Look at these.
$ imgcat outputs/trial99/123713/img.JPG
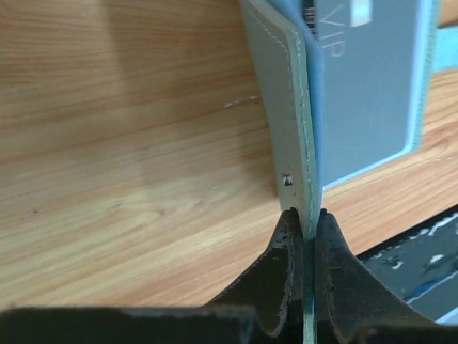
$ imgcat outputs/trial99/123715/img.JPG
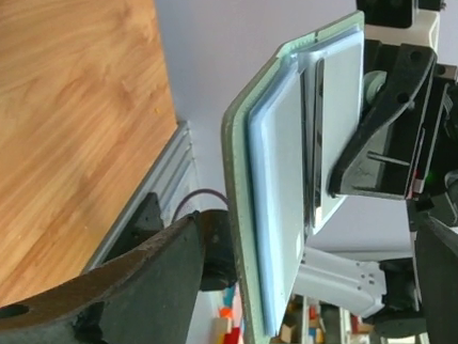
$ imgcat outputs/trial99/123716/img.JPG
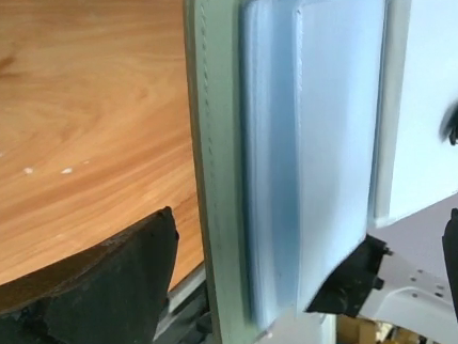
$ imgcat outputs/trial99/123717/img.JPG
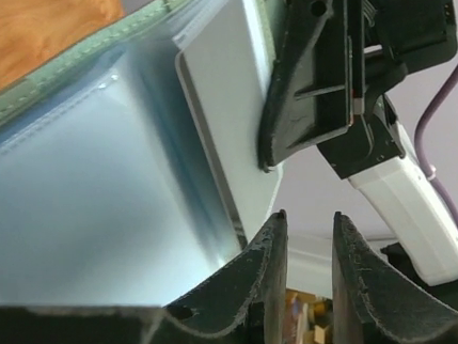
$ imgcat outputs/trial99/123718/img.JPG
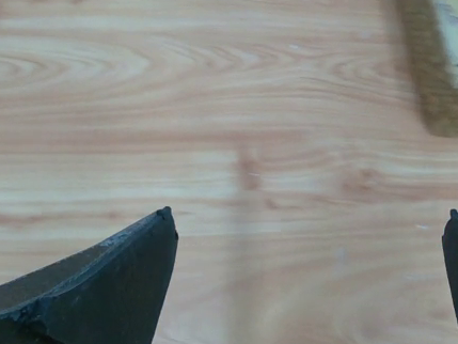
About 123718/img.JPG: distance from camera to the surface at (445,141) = 354 millimetres
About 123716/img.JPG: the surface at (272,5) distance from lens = 100 millimetres
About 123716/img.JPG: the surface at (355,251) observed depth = 473 millimetres
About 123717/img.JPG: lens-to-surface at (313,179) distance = 798 millimetres
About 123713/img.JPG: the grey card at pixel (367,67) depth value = 179 millimetres
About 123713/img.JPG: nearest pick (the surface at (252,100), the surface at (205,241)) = the surface at (252,100)
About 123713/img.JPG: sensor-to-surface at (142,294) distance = 204 millimetres
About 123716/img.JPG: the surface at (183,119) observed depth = 405 millimetres
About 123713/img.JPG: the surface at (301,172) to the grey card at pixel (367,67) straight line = 85 millimetres
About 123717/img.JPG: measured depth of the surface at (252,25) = 176 millimetres
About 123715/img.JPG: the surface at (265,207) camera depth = 160 millimetres
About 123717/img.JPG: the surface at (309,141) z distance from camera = 220 millimetres
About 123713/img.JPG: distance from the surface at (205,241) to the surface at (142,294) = 34 millimetres
